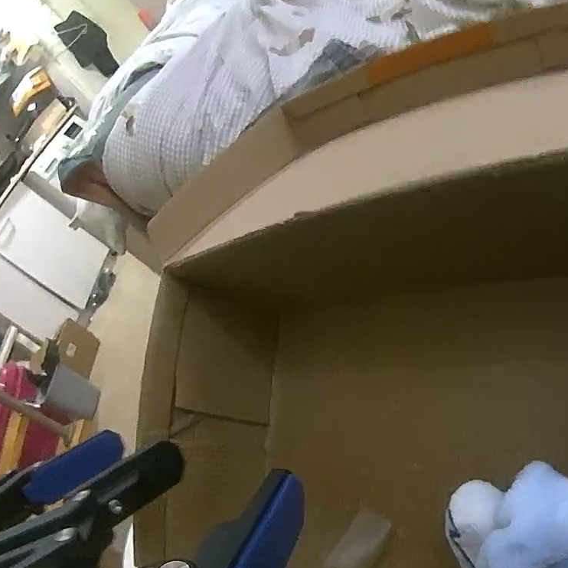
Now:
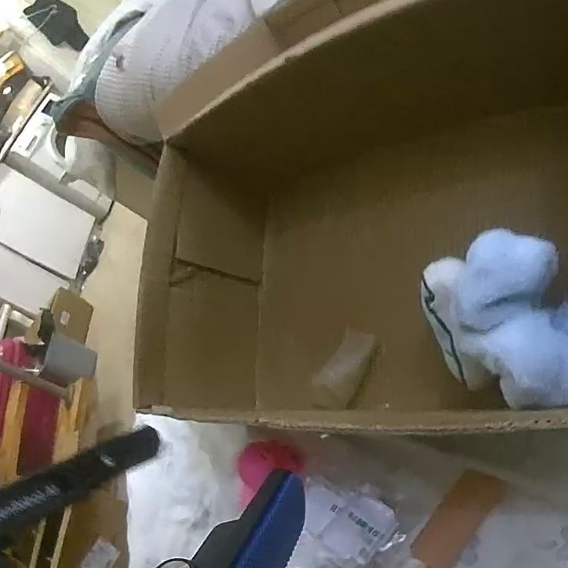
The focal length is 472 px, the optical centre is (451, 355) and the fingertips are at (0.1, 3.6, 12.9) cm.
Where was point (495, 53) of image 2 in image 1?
[551, 228]
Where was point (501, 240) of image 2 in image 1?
[541, 494]
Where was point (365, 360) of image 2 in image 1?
[380, 545]
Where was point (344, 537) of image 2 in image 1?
out of view
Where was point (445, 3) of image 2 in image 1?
[499, 177]
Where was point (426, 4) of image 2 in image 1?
[475, 175]
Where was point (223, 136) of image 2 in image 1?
[227, 271]
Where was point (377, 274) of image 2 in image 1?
[396, 447]
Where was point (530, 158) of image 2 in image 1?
out of view
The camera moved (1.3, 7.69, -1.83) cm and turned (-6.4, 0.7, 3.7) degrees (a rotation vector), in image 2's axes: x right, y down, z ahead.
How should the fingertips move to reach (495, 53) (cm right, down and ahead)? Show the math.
In image 1: (551, 228)
Lens distortion: too large to triangulate
Estimated depth ~ 20.3 cm
Right of the camera ~ 2.3 cm
Down from the camera ~ -15.4 cm
From the fingertips = (right, down, depth) - fingertips = (2.3, -15.4, 20.3) - (0.1, 3.6, 12.9) = (2.2, -19.0, 7.4) cm
Between the fingers? no
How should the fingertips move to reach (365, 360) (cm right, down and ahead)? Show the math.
In image 1: (380, 545)
Lens distortion: too large to triangulate
Estimated depth ~ 27.2 cm
Right of the camera = (x - centre x) * depth / focal length = (365 - 451) * 27.2 / 472 = -5.0 cm
Down from the camera = (y - centre y) * depth / focal length = (360 - 355) * 27.2 / 472 = 0.3 cm
From the fingertips = (right, down, depth) - fingertips = (-5.0, 0.3, 27.2) - (0.1, 3.6, 12.9) = (-5.1, -3.3, 14.3) cm
Between the fingers? no
